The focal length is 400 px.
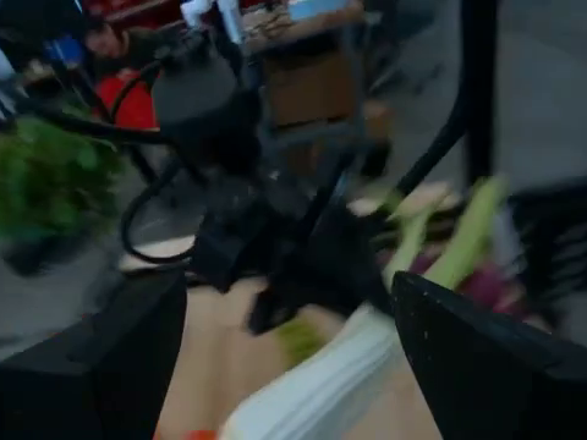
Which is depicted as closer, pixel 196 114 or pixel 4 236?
pixel 196 114

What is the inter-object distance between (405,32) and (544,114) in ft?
4.33

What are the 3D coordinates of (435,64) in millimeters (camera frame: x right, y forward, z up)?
(1344, 3880, 1482)

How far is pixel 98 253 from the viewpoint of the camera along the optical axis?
105.20 inches

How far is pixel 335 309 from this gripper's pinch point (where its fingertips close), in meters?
0.18

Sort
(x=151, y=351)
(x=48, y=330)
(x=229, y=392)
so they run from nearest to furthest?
(x=151, y=351) < (x=229, y=392) < (x=48, y=330)

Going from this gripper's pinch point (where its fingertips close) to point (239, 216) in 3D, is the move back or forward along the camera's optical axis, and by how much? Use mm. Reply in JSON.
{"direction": "forward", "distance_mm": 139}

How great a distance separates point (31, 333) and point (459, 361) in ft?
8.64

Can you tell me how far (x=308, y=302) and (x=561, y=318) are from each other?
485 millimetres

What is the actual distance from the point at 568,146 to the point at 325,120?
53.36 inches

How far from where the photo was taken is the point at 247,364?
0.62 metres

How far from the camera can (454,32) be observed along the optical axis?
14.023 ft

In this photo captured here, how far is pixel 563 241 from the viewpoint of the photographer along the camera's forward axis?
2.368 feet

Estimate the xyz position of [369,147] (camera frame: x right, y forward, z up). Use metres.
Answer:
(0.050, 0.269, 0.048)

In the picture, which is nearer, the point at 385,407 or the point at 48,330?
the point at 385,407

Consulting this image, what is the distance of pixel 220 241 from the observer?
0.844 ft

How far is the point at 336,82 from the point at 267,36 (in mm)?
504

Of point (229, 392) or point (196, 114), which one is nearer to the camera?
point (196, 114)

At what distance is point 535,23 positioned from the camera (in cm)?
396.9

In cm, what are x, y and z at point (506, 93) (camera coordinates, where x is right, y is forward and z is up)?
(155.7, 302.9, 92.8)

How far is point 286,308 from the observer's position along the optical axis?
0.30 m

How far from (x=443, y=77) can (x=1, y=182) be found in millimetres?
3721

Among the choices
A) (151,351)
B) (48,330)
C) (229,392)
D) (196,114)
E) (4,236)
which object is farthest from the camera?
(48,330)

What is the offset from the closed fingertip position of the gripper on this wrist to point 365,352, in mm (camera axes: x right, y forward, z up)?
(43, 141, -63)

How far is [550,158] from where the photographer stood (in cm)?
227.6

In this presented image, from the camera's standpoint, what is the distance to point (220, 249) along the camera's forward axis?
0.26 metres

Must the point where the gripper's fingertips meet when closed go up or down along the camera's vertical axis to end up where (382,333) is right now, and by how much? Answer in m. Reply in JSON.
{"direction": "down", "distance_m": 0.053}
